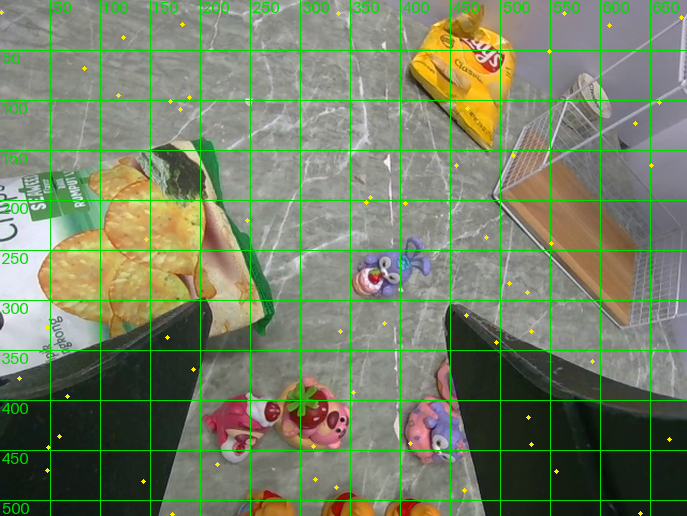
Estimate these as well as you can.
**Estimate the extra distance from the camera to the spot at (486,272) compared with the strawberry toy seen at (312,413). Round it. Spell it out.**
Twenty-two centimetres

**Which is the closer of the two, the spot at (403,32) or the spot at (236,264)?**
The spot at (236,264)

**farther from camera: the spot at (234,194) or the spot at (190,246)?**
The spot at (234,194)

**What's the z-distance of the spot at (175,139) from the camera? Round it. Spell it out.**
Thirty-nine centimetres

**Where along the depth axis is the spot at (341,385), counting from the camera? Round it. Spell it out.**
Thirty-nine centimetres

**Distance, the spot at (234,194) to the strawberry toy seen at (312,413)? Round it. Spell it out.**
Twenty-one centimetres

